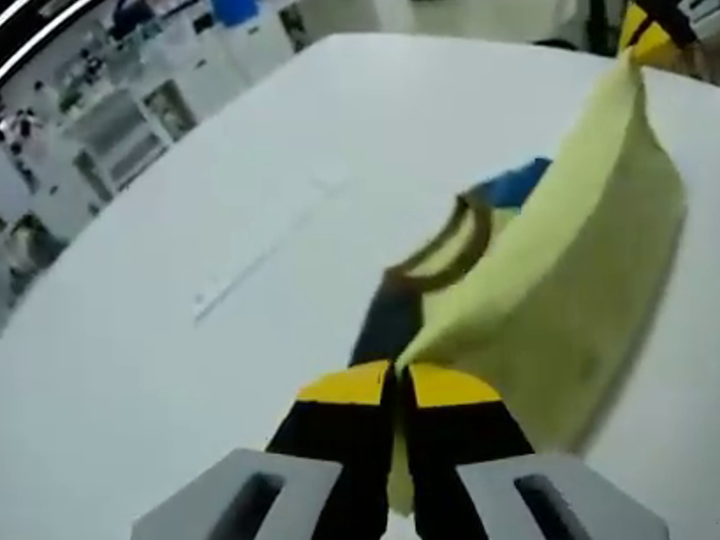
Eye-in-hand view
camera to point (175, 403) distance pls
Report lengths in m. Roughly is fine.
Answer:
0.38 metres
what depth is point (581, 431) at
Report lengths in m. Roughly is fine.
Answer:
0.22 metres
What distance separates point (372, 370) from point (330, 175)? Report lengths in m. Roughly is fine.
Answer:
0.44 metres
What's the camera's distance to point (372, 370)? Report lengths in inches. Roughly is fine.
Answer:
4 inches
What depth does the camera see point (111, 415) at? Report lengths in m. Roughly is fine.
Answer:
0.39 metres
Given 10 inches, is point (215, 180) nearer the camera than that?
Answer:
no
